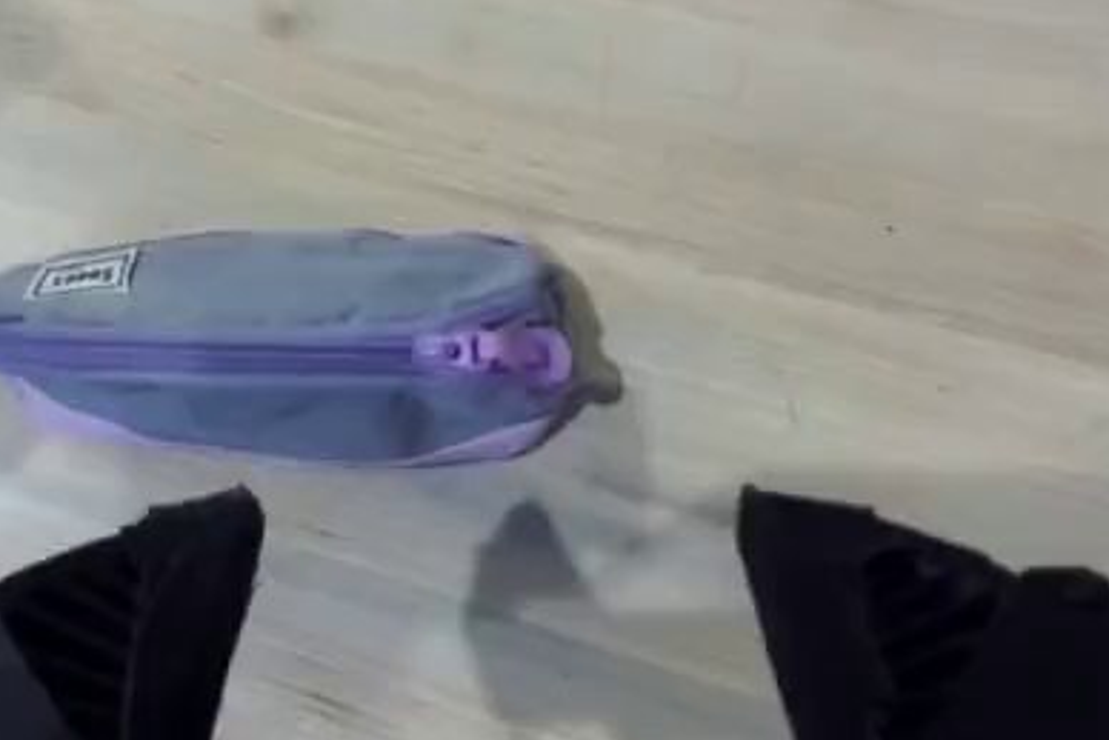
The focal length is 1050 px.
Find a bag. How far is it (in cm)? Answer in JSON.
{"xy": [350, 347], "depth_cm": 31.4}
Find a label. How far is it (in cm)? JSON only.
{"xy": [95, 272], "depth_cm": 34.7}
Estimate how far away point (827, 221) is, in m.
0.378
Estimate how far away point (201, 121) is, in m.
0.421
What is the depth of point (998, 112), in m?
0.369
